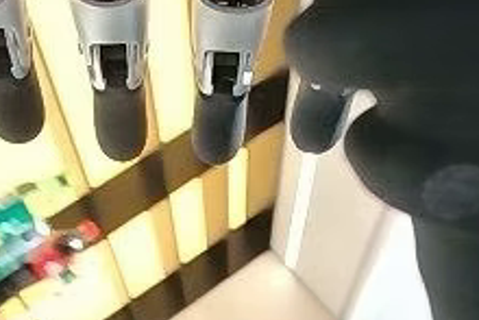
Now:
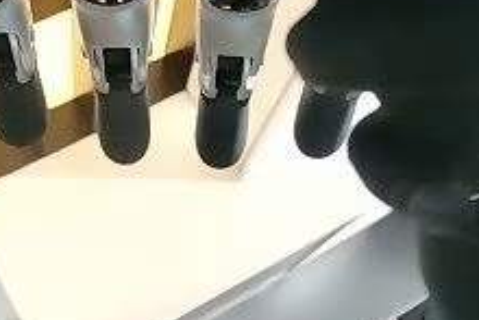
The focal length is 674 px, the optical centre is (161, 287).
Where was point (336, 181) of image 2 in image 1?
hidden
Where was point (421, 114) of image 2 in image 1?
on the gripper
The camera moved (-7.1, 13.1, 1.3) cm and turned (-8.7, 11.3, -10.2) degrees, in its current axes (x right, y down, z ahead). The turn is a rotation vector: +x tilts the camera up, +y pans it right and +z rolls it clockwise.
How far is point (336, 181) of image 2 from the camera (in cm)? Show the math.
Match in image 1: hidden, so can't triangulate
Estimated depth ≈ 137.1 cm
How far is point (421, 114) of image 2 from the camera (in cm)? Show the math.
Match in image 1: it moves with the camera, so can't triangulate
Estimated depth ≈ 6.3 cm
